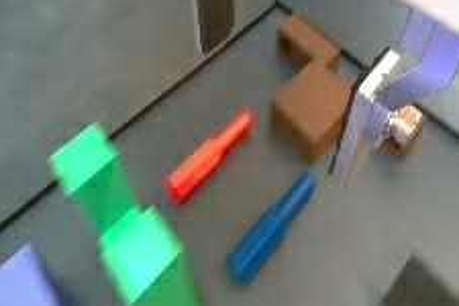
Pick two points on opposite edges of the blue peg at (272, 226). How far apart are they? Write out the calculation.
Real size ~ 2.1 cm
Opposite edges: (261, 218), (282, 234)
Apparent size = sqrt((282 - 261)**2 + (234 - 218)**2) = 26 px
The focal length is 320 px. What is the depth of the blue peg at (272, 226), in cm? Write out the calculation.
Distance = focal length * real size / apparent size = 320 * 2.1 / 26 = 25.8 cm
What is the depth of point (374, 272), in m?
0.272
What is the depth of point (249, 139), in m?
0.340
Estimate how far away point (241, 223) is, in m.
0.294
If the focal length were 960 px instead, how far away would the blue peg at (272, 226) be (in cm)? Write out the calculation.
Distance = focal length * real size / apparent size = 960 * 2.1 / 26 = 77.5 cm
